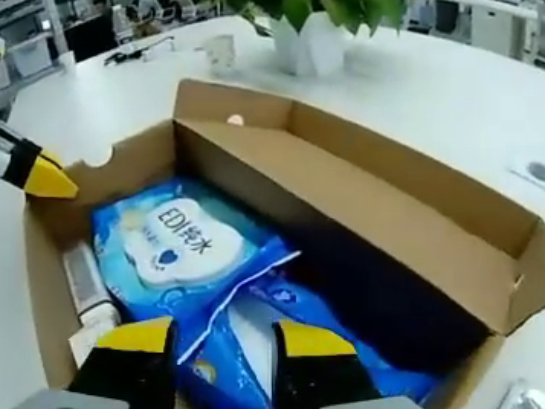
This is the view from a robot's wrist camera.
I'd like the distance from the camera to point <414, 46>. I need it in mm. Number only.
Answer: 736
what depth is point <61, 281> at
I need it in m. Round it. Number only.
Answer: 0.20
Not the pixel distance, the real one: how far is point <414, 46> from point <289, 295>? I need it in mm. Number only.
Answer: 825
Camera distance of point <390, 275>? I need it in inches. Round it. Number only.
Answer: 6
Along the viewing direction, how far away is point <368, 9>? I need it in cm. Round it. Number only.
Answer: 48
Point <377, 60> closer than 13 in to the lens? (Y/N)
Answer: N.
